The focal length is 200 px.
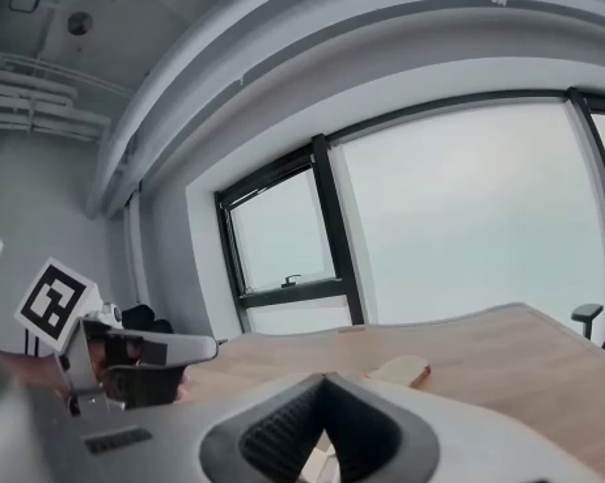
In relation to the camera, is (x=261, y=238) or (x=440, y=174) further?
(x=261, y=238)

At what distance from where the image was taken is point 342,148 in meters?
1.18

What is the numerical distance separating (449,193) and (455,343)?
0.80 meters

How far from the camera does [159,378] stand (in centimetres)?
13.6

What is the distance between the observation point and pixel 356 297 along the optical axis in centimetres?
101.1

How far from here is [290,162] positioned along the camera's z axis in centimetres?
127.2

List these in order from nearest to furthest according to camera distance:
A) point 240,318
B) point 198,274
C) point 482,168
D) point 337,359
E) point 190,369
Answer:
point 337,359
point 190,369
point 482,168
point 198,274
point 240,318

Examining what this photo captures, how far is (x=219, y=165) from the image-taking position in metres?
1.23

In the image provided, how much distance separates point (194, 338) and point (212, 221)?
145.6cm

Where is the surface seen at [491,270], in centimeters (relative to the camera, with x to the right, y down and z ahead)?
(96.9, 11.3, 75.1)

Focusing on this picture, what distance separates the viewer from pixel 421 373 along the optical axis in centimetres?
31.6

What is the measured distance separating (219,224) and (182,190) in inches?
14.58

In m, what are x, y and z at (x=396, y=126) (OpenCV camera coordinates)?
(0.523, -0.689, 1.022)

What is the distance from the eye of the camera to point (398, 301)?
38.89 inches

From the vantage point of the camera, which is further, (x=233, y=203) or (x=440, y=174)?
(x=233, y=203)

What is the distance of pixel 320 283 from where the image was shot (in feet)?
3.78

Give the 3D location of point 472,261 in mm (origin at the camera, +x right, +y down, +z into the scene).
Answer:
(869, 72, 808)

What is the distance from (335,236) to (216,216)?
98.0cm

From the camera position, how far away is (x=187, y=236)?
130.4 cm

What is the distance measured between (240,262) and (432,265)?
1.31 metres

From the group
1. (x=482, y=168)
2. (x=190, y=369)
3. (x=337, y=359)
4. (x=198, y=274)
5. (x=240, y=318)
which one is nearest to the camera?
(x=337, y=359)

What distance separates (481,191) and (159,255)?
230.1 centimetres

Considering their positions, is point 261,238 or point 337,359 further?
point 261,238
